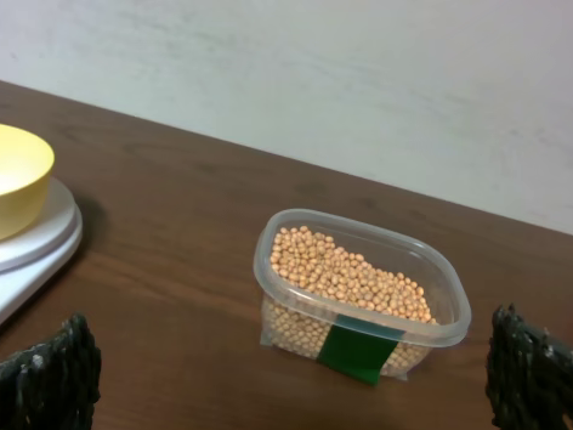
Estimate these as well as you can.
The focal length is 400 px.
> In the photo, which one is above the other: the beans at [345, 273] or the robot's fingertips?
The beans at [345, 273].
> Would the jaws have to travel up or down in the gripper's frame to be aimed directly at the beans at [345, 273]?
Down.
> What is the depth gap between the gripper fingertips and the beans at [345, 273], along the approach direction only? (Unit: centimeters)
19.7 cm.
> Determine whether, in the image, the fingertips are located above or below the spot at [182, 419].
Above.
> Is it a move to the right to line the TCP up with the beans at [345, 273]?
Yes.
